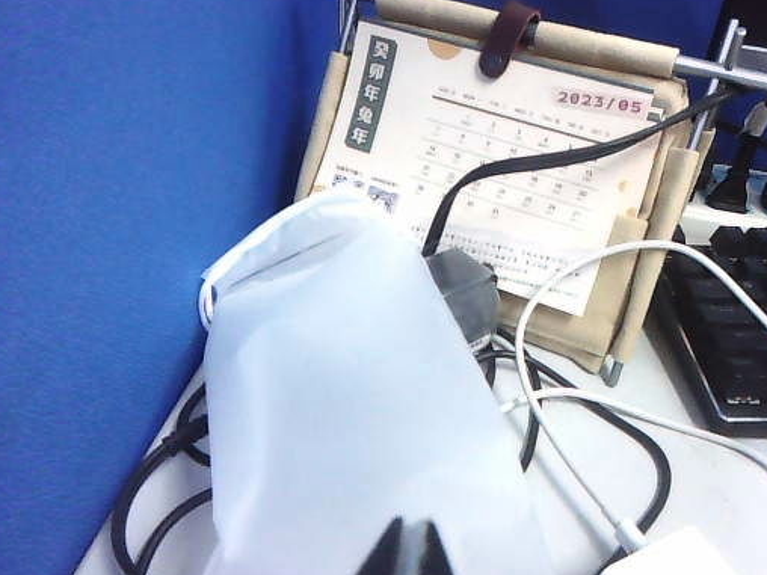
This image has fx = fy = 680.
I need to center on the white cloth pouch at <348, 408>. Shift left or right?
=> left
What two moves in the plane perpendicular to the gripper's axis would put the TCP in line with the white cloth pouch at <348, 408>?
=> left: 3.6 centimeters / down: 7.7 centimeters
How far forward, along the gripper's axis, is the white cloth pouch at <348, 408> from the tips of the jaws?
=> 11.2 centimeters
